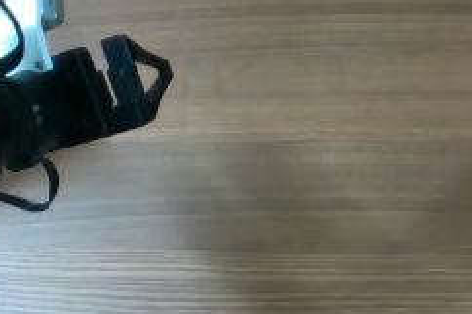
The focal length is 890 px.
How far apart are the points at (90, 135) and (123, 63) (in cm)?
5.7
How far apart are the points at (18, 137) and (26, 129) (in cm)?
0.8
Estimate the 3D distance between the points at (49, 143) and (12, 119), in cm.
4.8
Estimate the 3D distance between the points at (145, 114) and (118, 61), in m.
0.043
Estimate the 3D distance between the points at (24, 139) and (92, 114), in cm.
5.3
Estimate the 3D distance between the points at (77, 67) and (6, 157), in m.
0.081
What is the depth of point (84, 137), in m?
0.642
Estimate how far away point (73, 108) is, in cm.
63.9
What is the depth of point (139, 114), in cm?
64.1
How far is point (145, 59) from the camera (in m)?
0.671
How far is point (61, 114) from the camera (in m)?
0.631
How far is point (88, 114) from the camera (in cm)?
63.4
